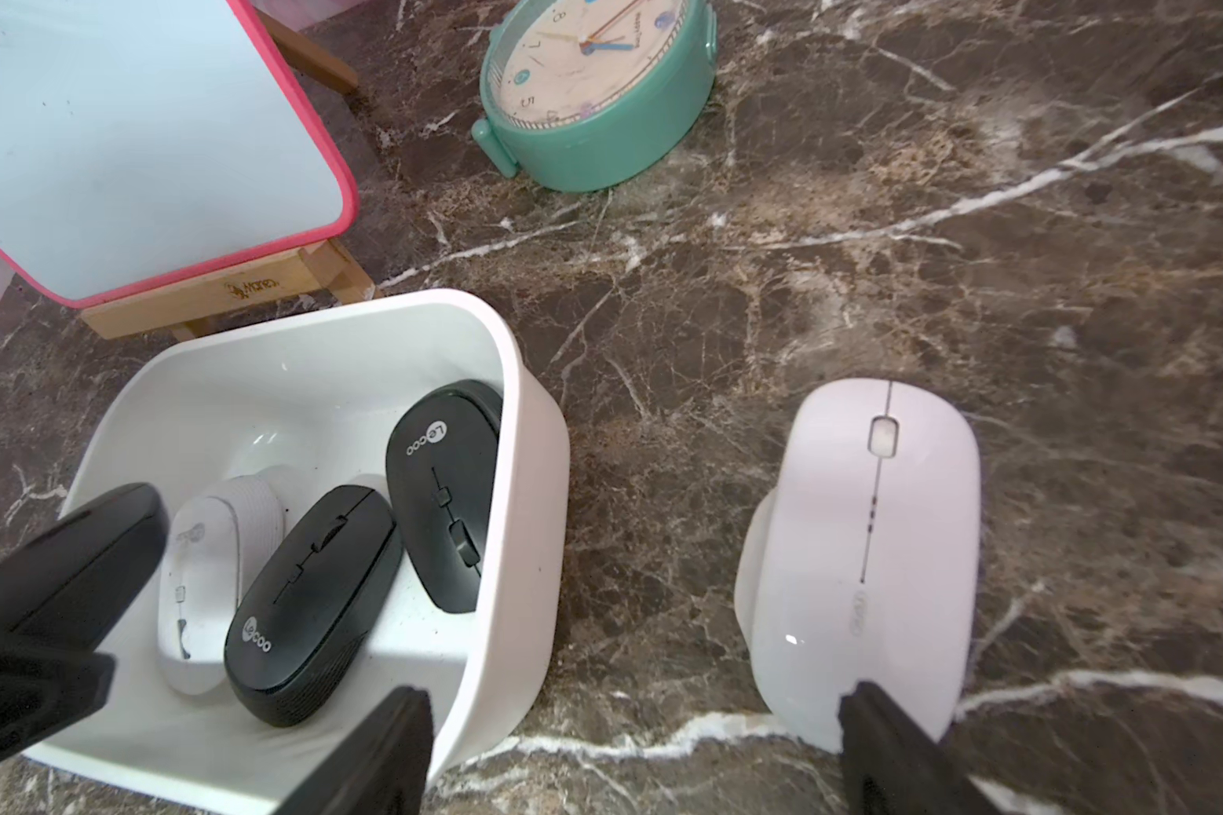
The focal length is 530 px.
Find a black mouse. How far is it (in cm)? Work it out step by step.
Location: (310, 605)
Opposite edges: (262, 568), (366, 635)
Apparent size = sqrt((366 - 262)**2 + (635 - 568)**2) = 124 px
Actual size ~ 5.6 cm
Distance = focal length * actual size / apparent size = 530 * 5.6 / 124 = 23.9 cm
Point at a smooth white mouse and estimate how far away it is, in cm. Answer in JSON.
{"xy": [859, 553], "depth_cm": 15.1}
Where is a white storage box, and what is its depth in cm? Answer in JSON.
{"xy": [279, 400], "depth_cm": 28.9}
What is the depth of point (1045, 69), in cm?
21.5
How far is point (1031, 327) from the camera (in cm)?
18.5
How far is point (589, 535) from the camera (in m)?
0.219
